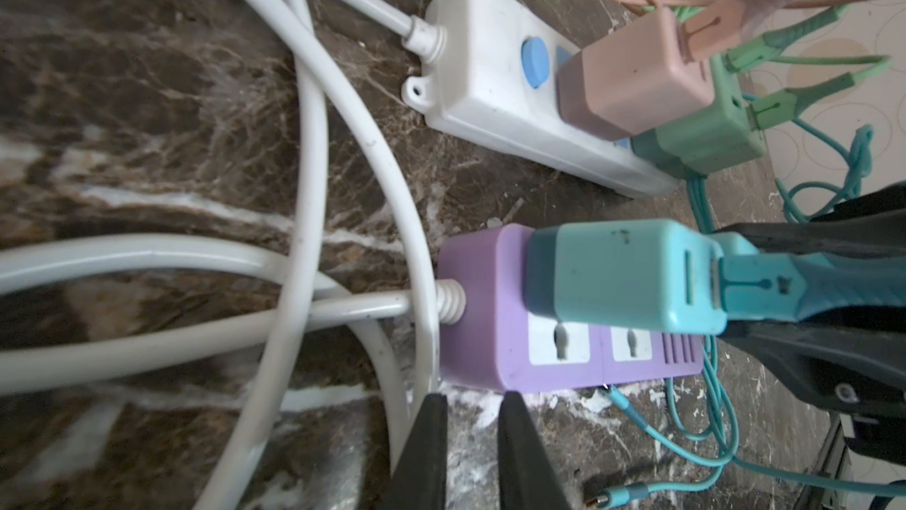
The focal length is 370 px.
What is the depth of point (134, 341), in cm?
7.6
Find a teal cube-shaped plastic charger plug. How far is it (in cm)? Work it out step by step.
Location: (621, 271)
Edge pixels: (525, 270), (712, 278)
Size in pixels = √((712 - 525)² + (278 - 270)²) = 187 px
Real size ≈ 5.2 cm
Depth = focal length · real size / size in pixels = 370 · 5.2 / 187 = 10.3 cm
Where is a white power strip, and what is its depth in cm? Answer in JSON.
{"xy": [473, 95], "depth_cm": 12.6}
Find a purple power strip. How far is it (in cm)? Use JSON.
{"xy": [499, 348], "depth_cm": 10.6}
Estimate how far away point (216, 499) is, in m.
0.073
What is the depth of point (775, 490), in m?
0.328
